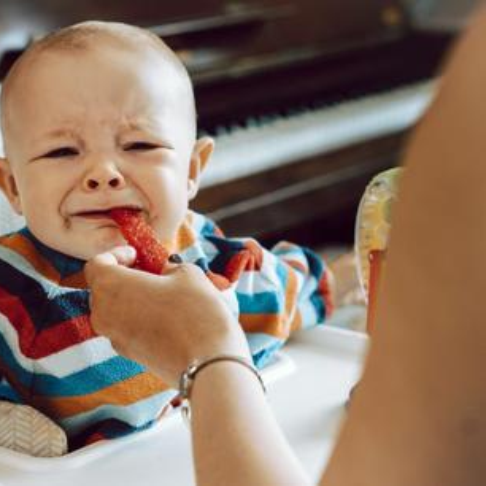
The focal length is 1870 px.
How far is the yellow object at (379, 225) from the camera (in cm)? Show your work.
Edge pixels: (390, 168), (365, 300)
True size ~ 8.0 cm
Apparent size = sqrt((390 - 365)**2 + (300 - 168)**2) = 134 px
Distance = focal length * true size / apparent size = 1870 * 8.0 / 134 = 111.6 cm
